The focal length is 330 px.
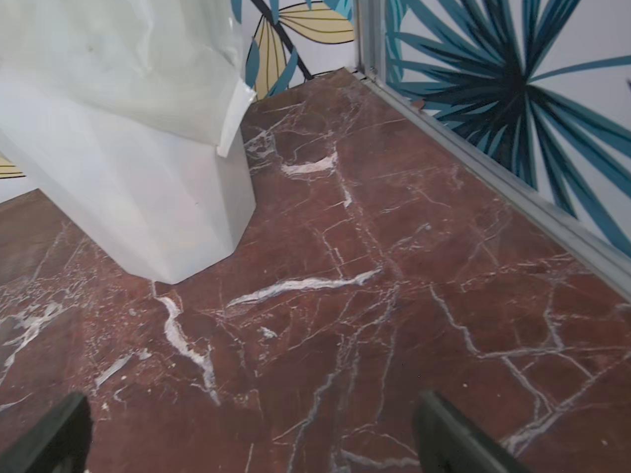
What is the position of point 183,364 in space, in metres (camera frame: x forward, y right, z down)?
(0.257, -0.107, 0.095)

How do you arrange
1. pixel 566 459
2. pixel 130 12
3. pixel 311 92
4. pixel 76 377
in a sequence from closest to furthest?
pixel 130 12 → pixel 566 459 → pixel 76 377 → pixel 311 92

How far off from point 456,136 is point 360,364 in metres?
0.330

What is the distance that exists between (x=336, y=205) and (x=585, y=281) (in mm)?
186

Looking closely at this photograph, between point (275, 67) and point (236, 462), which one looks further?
point (275, 67)

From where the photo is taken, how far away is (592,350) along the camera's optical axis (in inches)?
9.55

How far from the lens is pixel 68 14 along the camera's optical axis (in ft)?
0.424

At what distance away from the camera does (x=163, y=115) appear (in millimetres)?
191

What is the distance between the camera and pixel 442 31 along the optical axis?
413 millimetres

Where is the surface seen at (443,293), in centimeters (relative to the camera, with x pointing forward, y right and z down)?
(27.5, 9.0, 3.8)

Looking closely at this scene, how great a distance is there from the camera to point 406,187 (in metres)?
0.349

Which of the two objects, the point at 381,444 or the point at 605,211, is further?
the point at 605,211

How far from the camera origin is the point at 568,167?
34.6cm

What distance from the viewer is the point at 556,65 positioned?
0.314 meters

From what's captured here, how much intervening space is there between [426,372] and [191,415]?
16.3 cm

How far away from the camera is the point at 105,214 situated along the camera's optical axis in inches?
8.81

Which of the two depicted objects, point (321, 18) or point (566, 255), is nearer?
point (566, 255)

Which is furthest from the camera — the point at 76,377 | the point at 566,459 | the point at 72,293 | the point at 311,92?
the point at 311,92

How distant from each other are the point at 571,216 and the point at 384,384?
0.833 feet

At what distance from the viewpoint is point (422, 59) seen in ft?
1.535

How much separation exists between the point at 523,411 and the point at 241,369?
17.4 cm

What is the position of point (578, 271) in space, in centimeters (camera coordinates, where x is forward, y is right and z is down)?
(27.5, 17.7, 2.1)
